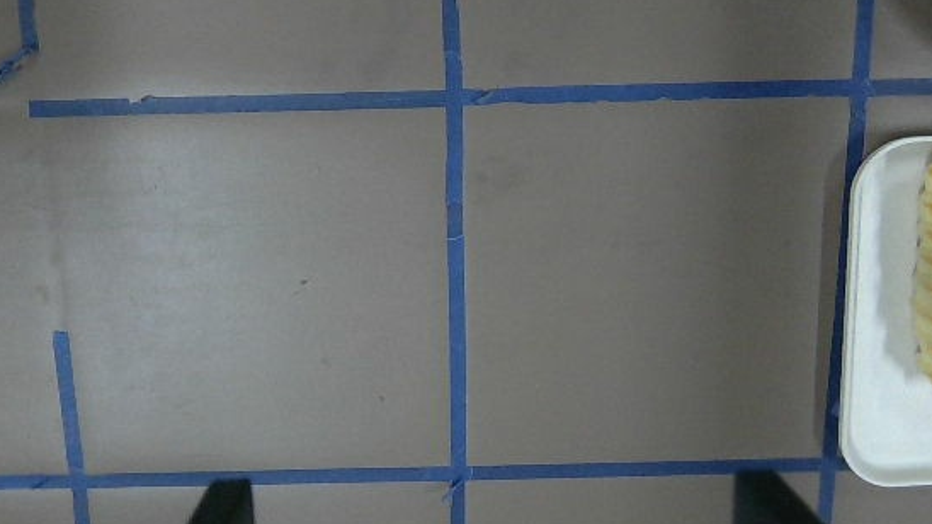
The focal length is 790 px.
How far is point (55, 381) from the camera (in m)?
0.49
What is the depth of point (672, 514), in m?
0.51
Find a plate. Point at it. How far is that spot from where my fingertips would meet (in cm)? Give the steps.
Where the fingertips would meet: pixel (490, 497), depth: about 16.0 cm
Plate: pixel (905, 436), depth: about 50.3 cm
Forward = object depth - fingertip depth = 50.3 - 16.0 = 34.3 cm
Right of the fingertips: about 29.0 cm
Down from the fingertips: about 9.0 cm
Straight-line distance = sqrt(forward^2 + right^2 + down^2) = sqrt(34.3^2 + 29.0^2 + 9.0^2) = 45.8 cm
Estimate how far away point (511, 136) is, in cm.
46.9
